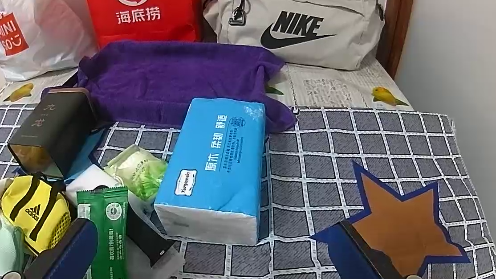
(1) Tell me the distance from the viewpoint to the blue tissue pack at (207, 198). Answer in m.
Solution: Approximately 0.223 meters.
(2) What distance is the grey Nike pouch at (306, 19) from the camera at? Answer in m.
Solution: I'd say 0.447 meters.
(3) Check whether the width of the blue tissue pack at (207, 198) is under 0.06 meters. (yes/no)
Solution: no
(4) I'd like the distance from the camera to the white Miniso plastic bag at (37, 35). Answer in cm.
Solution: That's 44.4 centimeters.
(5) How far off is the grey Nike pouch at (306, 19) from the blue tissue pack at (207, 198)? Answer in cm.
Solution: Around 39.5 centimeters, point to point.
